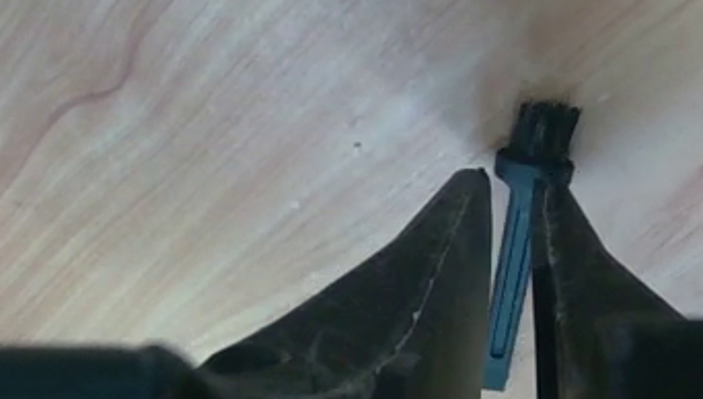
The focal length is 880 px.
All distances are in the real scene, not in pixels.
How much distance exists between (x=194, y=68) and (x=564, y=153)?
64 mm

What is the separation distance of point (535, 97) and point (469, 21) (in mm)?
18

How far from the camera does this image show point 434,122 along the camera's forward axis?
152 millimetres

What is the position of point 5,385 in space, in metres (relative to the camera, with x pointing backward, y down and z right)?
(-0.037, 0.007, -0.012)

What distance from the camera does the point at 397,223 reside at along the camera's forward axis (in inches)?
6.74

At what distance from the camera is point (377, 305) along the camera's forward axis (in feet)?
0.30

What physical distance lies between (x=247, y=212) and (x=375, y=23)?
0.05 m

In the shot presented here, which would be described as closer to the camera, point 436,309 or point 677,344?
point 677,344

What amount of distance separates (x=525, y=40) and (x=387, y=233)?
0.173ft

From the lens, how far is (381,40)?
143mm

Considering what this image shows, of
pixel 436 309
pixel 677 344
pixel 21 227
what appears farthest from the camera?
pixel 21 227

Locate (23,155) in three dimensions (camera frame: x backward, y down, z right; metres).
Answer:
(-0.181, -0.009, -0.060)

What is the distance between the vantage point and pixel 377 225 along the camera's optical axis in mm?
173

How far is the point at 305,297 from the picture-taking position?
0.19m

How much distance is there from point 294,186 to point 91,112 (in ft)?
0.12

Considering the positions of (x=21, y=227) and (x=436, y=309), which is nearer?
(x=436, y=309)

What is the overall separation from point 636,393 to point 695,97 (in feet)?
0.38

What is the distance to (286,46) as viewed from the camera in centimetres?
14.8

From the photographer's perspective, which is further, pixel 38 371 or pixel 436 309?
pixel 436 309

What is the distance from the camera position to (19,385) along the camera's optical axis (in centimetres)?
3.7

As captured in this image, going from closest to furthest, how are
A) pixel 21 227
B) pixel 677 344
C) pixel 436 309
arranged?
pixel 677 344 < pixel 436 309 < pixel 21 227

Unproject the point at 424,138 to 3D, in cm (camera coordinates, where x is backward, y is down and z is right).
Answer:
(-15.5, -1.1, 1.3)

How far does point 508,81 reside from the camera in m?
0.14
